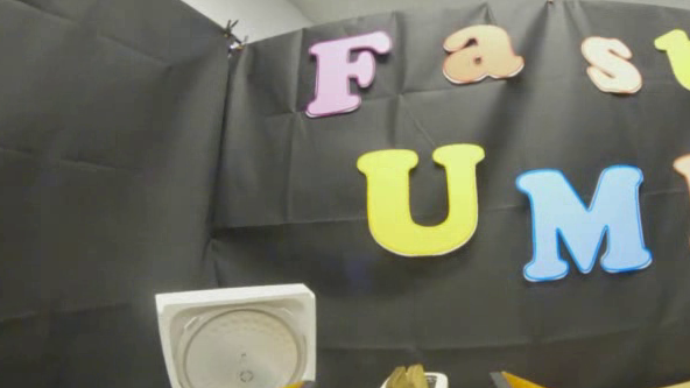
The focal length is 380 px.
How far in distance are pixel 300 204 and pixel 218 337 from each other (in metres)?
0.654

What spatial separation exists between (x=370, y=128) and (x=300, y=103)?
30.2cm

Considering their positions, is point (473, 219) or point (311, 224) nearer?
point (473, 219)

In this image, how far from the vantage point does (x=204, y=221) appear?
1.191m

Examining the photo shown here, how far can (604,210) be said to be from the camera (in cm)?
75.6

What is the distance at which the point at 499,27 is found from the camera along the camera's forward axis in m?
1.022

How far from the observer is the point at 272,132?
125.1 centimetres

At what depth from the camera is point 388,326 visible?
92.2 cm

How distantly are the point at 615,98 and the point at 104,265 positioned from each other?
1.469 meters

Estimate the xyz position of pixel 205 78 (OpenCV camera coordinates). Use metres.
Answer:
(-0.536, -0.496, 1.283)

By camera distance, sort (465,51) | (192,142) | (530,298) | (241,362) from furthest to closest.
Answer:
1. (192,142)
2. (465,51)
3. (530,298)
4. (241,362)

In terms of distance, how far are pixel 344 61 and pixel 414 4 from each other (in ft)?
6.456

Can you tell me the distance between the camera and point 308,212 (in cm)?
109.9

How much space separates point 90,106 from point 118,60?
0.203 m

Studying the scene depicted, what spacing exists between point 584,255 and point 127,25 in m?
1.517

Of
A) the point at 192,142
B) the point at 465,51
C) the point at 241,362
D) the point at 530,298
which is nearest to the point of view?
the point at 241,362

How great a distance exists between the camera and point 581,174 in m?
0.803

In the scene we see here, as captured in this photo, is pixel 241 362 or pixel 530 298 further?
pixel 530 298

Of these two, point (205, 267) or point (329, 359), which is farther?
point (205, 267)

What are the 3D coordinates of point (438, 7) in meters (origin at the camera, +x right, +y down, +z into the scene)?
(0.307, -0.768, 1.150)

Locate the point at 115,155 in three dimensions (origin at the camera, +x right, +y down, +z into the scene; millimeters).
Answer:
(-649, -133, 903)

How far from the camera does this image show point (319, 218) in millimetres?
1078

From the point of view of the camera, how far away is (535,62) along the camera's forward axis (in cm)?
93.7
